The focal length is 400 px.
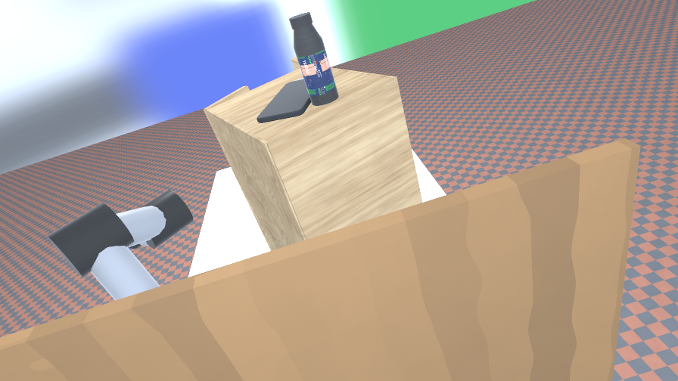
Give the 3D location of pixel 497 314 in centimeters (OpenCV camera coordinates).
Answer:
(18.6, 14.6, 47.3)

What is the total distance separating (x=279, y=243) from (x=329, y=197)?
24.6 centimetres

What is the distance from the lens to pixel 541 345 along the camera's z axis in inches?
20.26

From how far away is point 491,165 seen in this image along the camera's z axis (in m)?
2.41

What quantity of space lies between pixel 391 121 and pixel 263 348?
1.207 ft

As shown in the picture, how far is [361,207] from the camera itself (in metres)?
0.64

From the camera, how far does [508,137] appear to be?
2.62 meters

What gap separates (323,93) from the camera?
579 millimetres

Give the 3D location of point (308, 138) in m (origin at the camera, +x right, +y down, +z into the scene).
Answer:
(-0.042, -0.071, 0.551)

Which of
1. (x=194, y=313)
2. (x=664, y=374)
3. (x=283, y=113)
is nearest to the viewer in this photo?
(x=194, y=313)

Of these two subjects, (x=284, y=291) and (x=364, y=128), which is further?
(x=364, y=128)

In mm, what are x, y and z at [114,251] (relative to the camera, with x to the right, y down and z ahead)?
(-417, 113, 750)

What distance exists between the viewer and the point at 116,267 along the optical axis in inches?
29.29

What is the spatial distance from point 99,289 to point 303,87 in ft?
7.86

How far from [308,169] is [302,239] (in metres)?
0.12

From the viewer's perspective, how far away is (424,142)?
2881mm

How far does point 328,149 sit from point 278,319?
0.25 m

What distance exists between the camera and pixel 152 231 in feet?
2.86

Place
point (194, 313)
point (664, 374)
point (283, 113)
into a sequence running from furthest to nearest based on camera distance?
1. point (664, 374)
2. point (283, 113)
3. point (194, 313)

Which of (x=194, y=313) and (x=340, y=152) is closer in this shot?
(x=194, y=313)

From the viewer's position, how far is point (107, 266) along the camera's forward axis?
73.9 cm

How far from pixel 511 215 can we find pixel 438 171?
2.15 m
